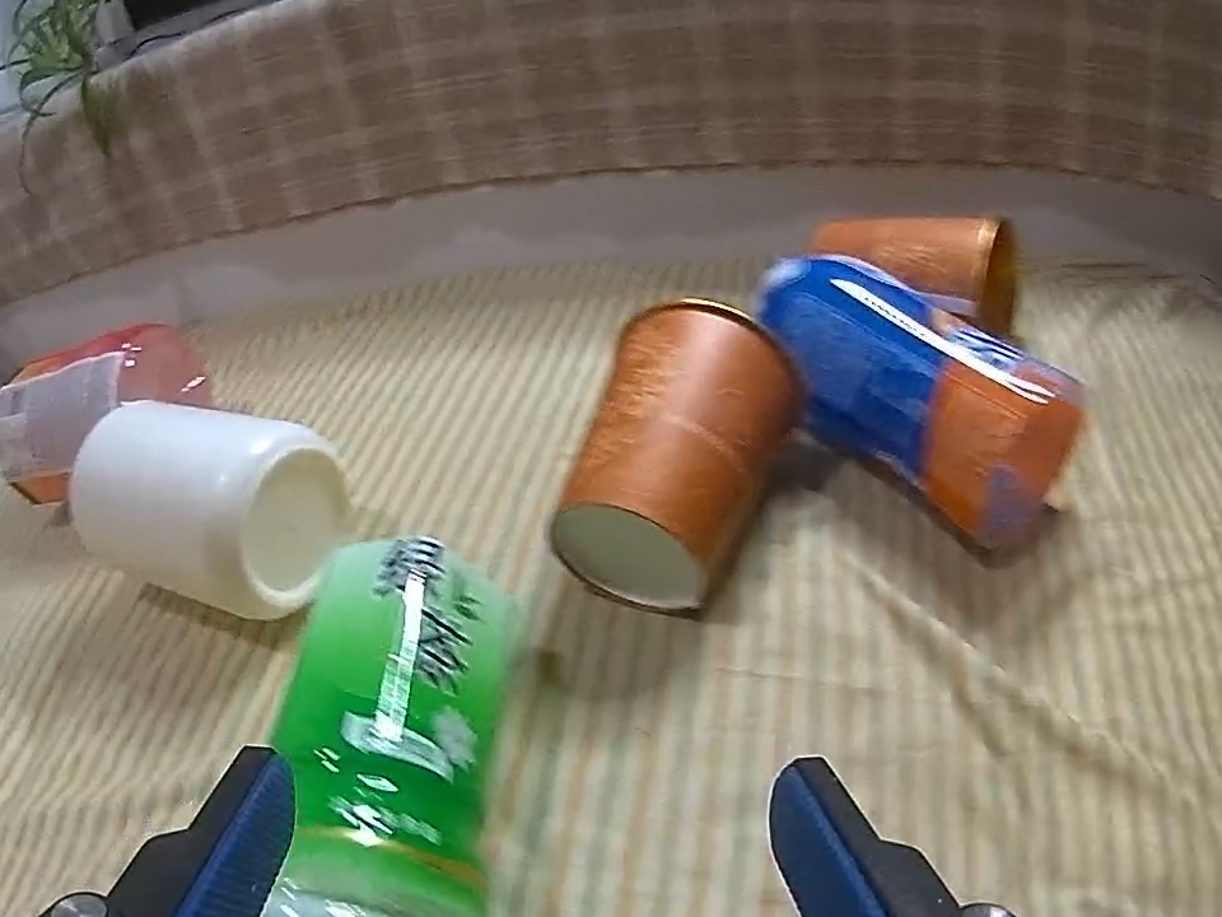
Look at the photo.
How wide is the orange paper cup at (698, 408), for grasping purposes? ~0.06 m
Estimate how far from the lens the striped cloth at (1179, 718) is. ~0.17 m
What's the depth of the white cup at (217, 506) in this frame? ~0.24 m
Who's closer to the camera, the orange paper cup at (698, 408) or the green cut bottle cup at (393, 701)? The green cut bottle cup
